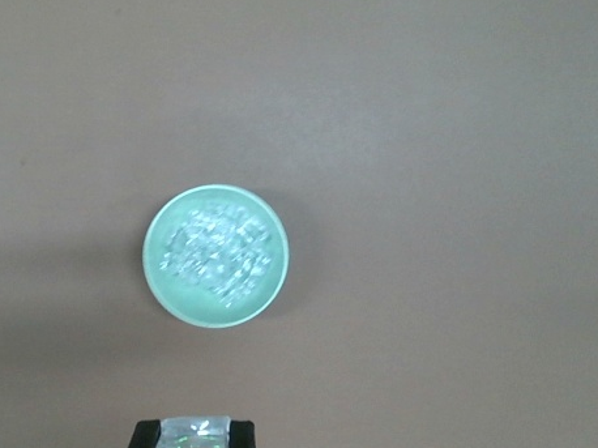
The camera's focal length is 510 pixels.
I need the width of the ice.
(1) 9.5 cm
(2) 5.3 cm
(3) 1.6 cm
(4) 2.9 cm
(1)
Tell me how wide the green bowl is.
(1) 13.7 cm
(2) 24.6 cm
(1)
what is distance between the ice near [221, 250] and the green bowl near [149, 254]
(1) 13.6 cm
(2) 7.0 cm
(2)
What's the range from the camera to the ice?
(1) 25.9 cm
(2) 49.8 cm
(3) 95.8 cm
(2)
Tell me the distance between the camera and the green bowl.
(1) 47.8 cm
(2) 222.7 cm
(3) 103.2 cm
(1)
